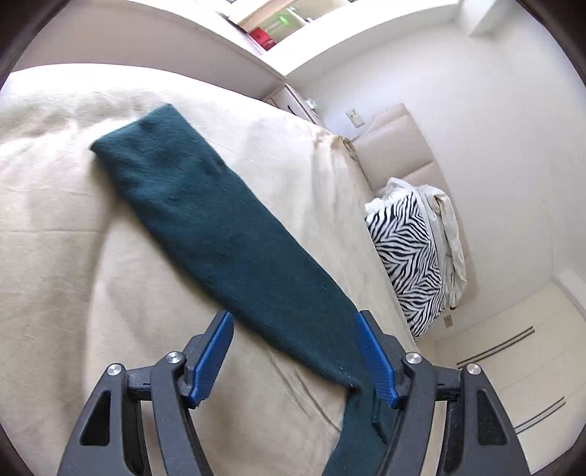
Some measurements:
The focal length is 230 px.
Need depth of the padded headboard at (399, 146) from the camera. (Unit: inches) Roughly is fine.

58 in

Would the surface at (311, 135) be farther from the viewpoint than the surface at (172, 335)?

yes

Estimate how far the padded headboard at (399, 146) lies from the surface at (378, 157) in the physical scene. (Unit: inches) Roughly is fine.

8 in

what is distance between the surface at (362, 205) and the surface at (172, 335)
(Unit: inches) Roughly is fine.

35 in

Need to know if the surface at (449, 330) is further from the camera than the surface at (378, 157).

yes

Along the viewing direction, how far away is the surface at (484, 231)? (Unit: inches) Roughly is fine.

60 in

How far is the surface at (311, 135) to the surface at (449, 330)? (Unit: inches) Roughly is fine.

99 in

